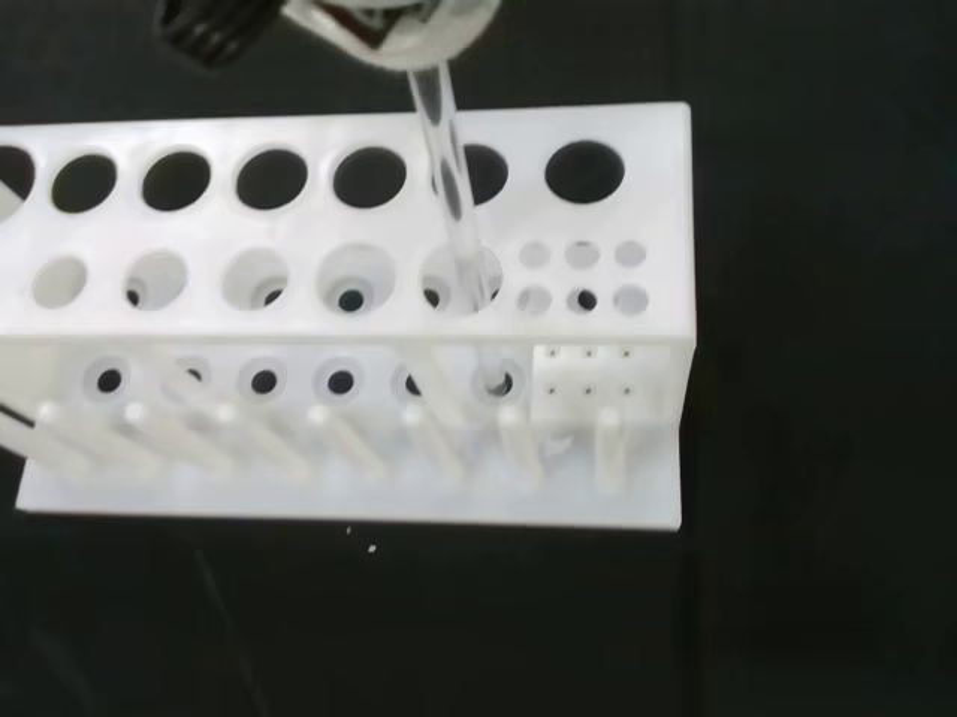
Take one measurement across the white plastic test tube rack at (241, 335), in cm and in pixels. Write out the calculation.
True size ≈ 13.2 cm
Opposite edges: (347, 117), (347, 519)
Apparent size = 519 − 117 = 402 px
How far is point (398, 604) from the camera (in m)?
0.298
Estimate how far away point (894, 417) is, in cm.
30.2
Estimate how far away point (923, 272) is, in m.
0.319
